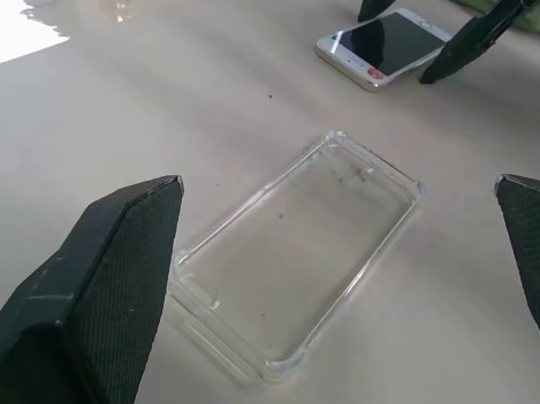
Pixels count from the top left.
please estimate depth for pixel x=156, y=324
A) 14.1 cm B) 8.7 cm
B)
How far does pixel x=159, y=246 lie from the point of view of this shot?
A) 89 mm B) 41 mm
A)
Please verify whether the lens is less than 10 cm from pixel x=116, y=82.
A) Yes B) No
B)
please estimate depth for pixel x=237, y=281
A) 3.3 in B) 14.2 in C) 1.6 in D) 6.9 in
D)
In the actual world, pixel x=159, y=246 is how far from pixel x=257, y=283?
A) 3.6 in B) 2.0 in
A)
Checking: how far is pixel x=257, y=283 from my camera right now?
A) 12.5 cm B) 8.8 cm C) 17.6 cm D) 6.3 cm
C)
